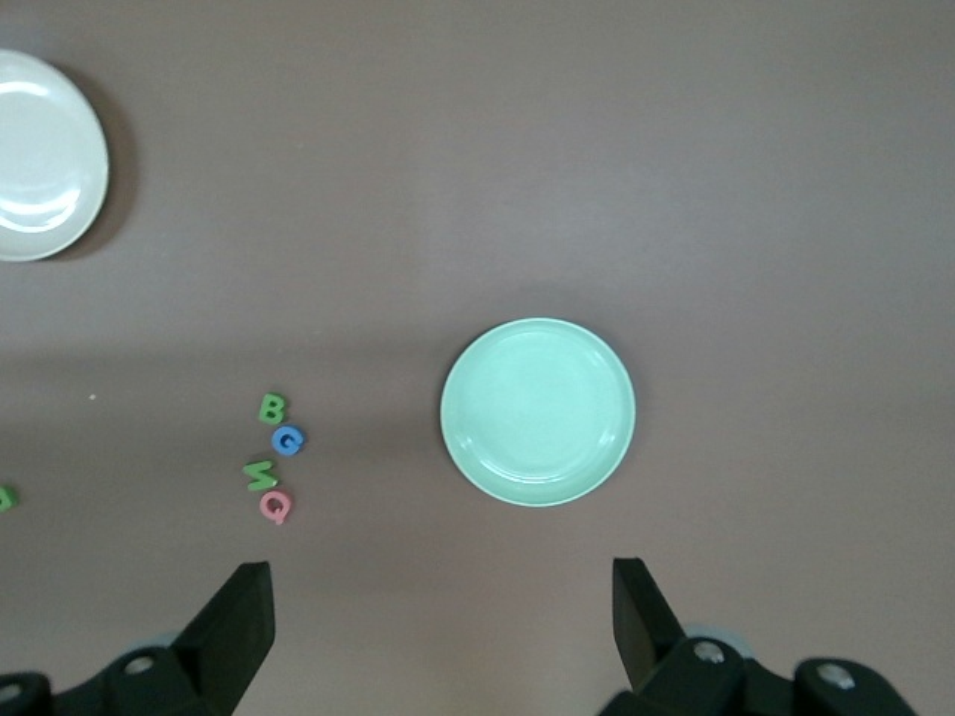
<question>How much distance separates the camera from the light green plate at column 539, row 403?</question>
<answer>613 mm, roughly.</answer>
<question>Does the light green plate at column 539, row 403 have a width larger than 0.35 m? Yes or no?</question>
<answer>no</answer>
